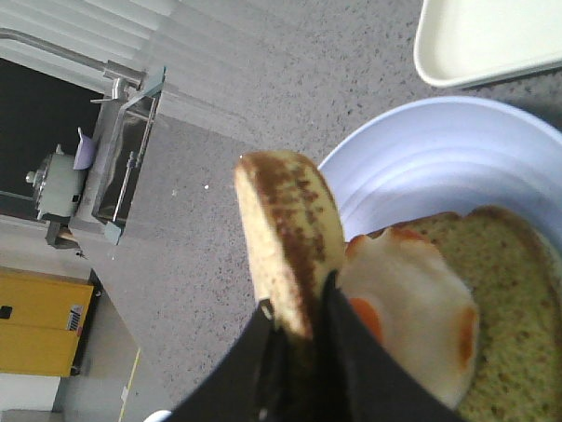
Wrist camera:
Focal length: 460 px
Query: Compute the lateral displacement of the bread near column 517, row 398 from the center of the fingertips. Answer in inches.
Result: Probably 2.7 in right.
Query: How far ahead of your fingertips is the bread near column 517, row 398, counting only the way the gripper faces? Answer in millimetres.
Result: About 18 mm.
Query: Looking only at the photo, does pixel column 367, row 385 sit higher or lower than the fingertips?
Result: In the photo, pixel column 367, row 385 appears lower than the fingertips.
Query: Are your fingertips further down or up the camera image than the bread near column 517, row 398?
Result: In the camera image, the fingertips appear further up.
